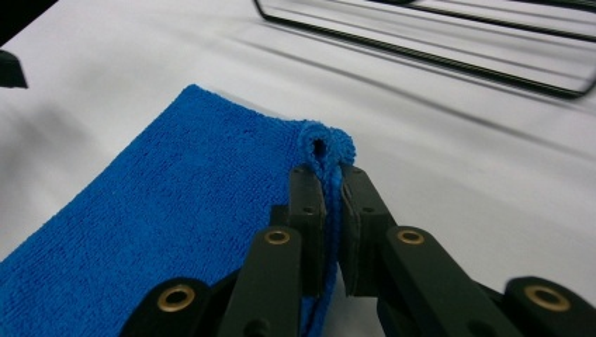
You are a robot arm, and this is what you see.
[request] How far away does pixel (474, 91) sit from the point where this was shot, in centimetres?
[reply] 15.2 cm
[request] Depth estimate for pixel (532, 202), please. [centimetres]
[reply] 12.2 cm
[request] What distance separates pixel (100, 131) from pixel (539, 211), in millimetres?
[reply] 263 mm
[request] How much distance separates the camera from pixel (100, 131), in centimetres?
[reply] 22.1 cm
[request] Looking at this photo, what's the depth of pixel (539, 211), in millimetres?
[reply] 120 mm
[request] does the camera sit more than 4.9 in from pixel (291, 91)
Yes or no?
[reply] Yes
